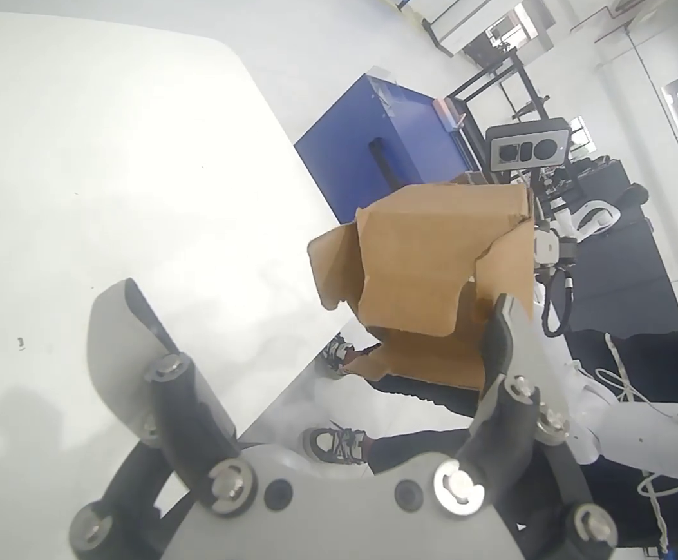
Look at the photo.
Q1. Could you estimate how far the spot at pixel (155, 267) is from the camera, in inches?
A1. Approximately 14.6 inches.

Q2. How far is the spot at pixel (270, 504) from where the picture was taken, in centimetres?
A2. Roughly 5.7 centimetres from the viewpoint.

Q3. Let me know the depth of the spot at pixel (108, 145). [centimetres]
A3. About 38.1 centimetres from the camera.

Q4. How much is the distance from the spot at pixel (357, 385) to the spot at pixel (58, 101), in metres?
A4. About 1.371 metres, straight-line.

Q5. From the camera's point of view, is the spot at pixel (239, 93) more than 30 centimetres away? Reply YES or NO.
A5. YES

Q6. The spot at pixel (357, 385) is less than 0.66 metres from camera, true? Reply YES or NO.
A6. NO

